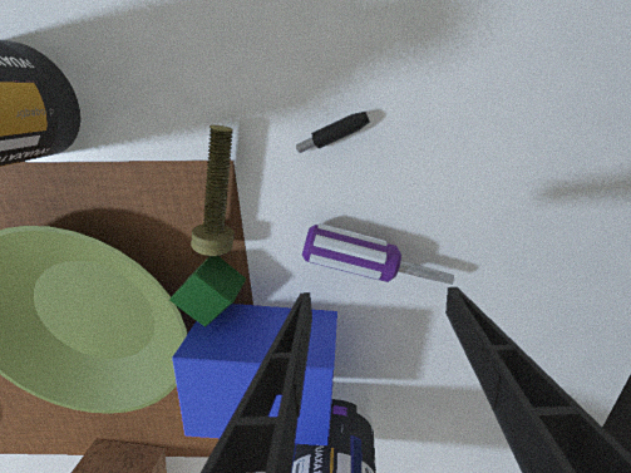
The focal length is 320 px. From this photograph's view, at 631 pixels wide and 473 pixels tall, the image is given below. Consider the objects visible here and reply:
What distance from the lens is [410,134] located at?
0.170 metres

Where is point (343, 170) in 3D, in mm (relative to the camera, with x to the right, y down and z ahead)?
(17, -38, 182)

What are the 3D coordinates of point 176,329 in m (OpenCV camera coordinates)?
(-0.087, 0.058, 0.219)

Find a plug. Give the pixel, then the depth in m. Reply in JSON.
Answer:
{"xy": [334, 132], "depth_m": 0.165}

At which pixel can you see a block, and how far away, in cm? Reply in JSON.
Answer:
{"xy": [208, 290], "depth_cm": 19.3}

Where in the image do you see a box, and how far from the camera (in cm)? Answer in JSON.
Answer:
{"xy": [236, 358], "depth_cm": 18.4}

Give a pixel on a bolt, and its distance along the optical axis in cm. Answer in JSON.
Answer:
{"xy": [216, 197], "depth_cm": 18.0}

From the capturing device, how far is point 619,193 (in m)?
0.170

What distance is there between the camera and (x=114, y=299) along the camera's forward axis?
23.2 cm

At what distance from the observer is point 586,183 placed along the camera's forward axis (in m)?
0.170

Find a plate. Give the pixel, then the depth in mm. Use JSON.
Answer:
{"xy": [68, 319], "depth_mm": 243}

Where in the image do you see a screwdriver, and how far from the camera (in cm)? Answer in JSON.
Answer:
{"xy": [361, 256], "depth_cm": 17.9}

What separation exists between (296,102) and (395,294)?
5.27 inches

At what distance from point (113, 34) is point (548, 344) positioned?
0.323 metres

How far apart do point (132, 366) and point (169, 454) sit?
10.8 cm

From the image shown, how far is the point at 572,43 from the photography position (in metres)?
0.143

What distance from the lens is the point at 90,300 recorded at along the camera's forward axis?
234mm

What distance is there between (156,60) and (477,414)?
1.055 feet

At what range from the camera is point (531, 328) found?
21.3 centimetres

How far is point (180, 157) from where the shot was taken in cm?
19.0
